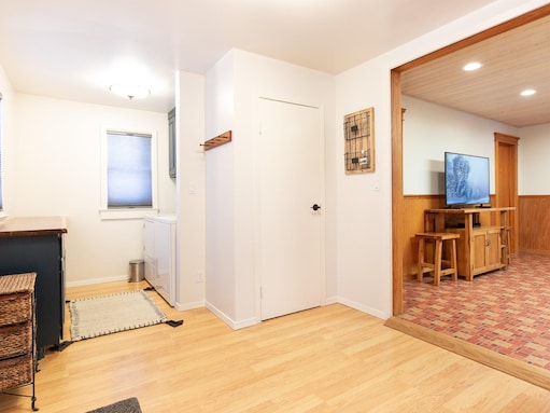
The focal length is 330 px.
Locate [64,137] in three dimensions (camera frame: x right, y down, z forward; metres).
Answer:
(-2.60, -0.85, 4.29)

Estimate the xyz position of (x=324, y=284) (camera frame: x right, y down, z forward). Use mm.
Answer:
(500, 774, 3291)

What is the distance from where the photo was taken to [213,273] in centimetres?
323

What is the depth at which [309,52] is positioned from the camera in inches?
113

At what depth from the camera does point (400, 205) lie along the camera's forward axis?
9.42 feet

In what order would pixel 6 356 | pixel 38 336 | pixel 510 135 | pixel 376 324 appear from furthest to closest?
pixel 510 135 → pixel 376 324 → pixel 38 336 → pixel 6 356

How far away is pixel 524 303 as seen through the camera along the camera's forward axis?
123 inches

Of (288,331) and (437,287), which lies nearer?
(288,331)

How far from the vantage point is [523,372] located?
1886 millimetres

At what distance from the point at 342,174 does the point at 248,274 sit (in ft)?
4.49

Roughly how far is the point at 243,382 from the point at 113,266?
324cm

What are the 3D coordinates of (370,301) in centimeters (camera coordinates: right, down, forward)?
(89, 87, 302)

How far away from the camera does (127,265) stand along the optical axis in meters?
4.63

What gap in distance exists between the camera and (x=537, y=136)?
19.0ft

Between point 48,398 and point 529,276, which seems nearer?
point 48,398

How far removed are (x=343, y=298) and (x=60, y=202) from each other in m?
3.60

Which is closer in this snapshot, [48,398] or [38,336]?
[48,398]

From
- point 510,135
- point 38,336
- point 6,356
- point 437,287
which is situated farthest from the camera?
point 510,135

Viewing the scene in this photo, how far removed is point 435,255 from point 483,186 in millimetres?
1859

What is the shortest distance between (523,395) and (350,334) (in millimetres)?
1144

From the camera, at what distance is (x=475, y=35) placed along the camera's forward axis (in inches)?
87.7

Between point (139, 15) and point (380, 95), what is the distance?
1.97 m

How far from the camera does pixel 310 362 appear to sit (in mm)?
2167
